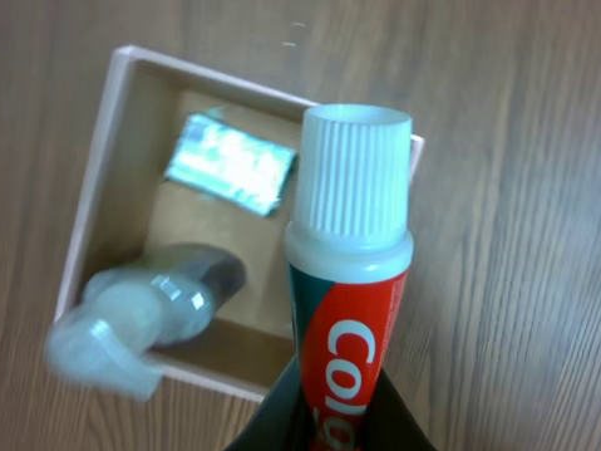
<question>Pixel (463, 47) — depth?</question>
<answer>About 12.5 inches.</answer>
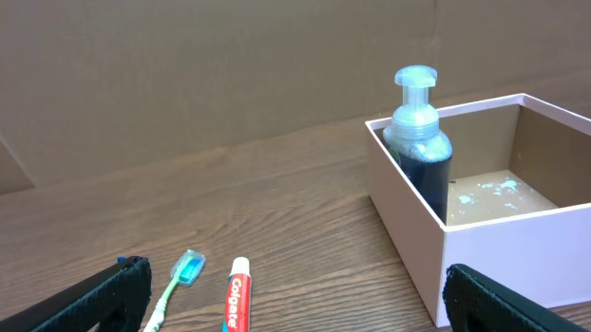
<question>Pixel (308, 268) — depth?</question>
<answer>About 12.2 inches.</answer>
